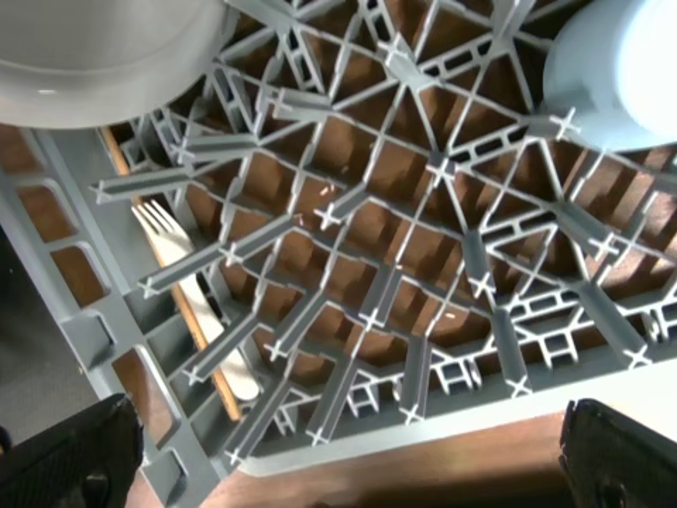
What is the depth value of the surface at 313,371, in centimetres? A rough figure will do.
approximately 33 cm

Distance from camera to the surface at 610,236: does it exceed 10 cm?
yes

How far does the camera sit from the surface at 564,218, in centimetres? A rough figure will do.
approximately 24 cm

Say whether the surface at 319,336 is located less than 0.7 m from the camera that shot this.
yes

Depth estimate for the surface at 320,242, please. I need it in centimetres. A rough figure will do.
approximately 30 cm

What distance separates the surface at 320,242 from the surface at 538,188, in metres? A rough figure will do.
approximately 0.13 m

